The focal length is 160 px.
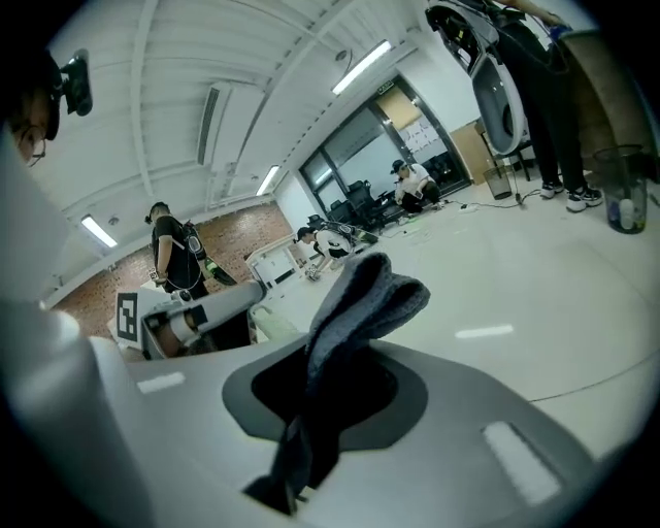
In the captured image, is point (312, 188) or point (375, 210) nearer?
point (375, 210)

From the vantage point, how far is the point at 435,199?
1979mm

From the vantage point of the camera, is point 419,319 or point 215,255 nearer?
point 419,319

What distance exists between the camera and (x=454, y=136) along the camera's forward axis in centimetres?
177.5

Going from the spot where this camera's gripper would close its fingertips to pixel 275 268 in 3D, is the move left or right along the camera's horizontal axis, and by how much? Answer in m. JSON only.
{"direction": "left", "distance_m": 1.471}

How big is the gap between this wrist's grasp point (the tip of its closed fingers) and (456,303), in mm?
570

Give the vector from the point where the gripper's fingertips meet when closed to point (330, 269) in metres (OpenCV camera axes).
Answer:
(0.006, 0.103, 2.030)

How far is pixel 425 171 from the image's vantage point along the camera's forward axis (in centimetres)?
191.0

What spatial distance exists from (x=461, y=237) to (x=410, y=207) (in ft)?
5.913

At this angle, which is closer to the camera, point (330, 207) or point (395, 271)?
point (395, 271)

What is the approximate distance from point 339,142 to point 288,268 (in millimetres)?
3592

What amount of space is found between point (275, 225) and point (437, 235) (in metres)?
4.756

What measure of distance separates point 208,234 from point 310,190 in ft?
10.249

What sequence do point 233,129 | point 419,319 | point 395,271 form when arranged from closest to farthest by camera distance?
point 419,319 → point 395,271 → point 233,129

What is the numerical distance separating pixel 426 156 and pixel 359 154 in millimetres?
1483

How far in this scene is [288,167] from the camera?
414.7cm

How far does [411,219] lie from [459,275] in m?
1.898

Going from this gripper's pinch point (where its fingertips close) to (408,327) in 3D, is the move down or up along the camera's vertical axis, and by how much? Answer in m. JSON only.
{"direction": "down", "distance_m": 0.191}

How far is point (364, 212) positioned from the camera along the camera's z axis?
2.685 meters

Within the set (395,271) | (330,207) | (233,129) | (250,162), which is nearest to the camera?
(395,271)

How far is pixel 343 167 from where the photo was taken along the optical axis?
358.0 cm

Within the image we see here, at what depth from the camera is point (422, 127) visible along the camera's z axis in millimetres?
2185

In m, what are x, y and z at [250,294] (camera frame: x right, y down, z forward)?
(-0.081, 0.036, 0.145)

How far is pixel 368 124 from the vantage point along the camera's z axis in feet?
8.993

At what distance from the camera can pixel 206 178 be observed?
103.52 inches

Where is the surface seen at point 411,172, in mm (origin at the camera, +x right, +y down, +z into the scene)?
(1203, -1266, 1989)

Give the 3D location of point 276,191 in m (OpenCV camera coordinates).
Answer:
(-1.824, -2.283, 4.923)
